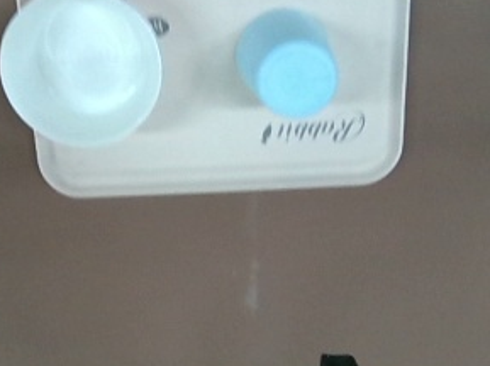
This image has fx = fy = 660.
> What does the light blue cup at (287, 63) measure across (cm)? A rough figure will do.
6cm
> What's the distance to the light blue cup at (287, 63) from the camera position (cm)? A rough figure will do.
44cm
